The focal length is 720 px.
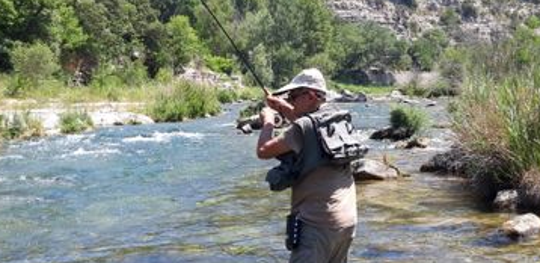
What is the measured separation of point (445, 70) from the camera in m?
17.5

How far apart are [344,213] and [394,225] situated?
4608 mm

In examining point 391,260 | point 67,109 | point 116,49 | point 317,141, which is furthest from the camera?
point 116,49

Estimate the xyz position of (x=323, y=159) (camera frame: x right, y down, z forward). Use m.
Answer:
(0.42, 0.22, 5.74)

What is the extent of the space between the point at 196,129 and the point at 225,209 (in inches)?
739

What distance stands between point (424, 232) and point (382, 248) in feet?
3.64

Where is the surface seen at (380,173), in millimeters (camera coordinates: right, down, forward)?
(2255, 846, 14800)

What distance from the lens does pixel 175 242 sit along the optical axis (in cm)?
950

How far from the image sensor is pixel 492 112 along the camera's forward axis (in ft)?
40.3

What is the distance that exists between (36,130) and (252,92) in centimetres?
4132

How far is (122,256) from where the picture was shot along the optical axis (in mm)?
8727

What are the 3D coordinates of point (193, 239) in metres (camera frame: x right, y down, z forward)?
(-1.02, 1.44, 9.67)

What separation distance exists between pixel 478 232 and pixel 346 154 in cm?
454

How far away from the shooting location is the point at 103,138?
25.3 m

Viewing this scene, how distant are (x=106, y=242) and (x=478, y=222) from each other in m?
5.12

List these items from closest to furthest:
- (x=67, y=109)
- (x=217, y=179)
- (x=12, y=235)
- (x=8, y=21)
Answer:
(x=12, y=235) < (x=217, y=179) < (x=67, y=109) < (x=8, y=21)

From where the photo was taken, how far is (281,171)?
19.0 ft

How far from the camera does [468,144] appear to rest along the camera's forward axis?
13493mm

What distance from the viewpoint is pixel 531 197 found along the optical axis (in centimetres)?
1083

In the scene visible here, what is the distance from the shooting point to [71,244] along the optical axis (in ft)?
31.1

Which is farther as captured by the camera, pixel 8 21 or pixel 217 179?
pixel 8 21

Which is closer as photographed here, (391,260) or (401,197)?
(391,260)

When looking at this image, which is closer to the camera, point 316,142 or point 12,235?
point 316,142
